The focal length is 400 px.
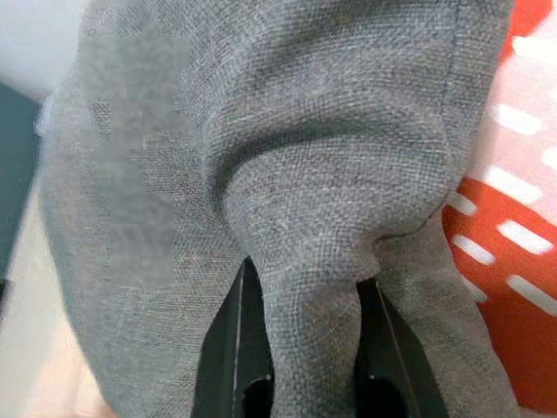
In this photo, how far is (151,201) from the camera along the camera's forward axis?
126mm

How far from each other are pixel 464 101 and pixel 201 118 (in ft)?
0.189

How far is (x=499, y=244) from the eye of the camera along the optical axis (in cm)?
13.2

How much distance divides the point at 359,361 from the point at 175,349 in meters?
0.071

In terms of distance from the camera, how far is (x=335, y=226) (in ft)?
0.218

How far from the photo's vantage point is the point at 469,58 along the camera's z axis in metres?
0.072

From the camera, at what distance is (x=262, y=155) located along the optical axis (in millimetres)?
77

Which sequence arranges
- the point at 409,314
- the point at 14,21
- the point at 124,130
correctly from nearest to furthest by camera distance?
the point at 409,314
the point at 124,130
the point at 14,21

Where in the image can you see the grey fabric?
[306,218]

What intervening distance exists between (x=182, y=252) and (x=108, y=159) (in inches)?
1.76

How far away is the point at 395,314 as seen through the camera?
0.241 feet

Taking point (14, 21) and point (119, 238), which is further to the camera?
point (14, 21)

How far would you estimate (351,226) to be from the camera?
66 mm

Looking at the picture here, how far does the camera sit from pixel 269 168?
0.247ft

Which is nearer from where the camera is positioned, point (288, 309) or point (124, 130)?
point (288, 309)

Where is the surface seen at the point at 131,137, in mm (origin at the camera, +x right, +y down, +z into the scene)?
(-47, -23, 126)

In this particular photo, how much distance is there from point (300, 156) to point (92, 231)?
106 millimetres

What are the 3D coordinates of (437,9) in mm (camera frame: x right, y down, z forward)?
(28, -35, 69)
